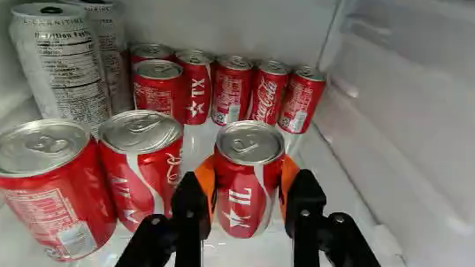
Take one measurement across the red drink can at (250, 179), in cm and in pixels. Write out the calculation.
Actual size ≈ 4.5 cm
Edge pixels: (216, 179), (279, 179)
Apparent size = 279 - 216 = 63 px
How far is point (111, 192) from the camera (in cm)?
16.8
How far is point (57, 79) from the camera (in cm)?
19.0
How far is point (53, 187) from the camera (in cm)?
12.3
